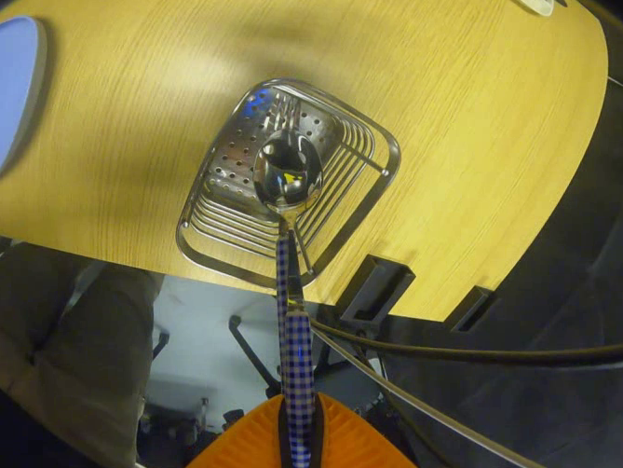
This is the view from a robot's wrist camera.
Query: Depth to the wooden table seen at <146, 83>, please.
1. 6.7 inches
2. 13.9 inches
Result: 1.
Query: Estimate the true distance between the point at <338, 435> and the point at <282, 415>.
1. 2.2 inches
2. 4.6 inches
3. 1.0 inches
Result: 3.
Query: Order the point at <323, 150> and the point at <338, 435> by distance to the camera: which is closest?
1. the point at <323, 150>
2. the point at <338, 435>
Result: 2.
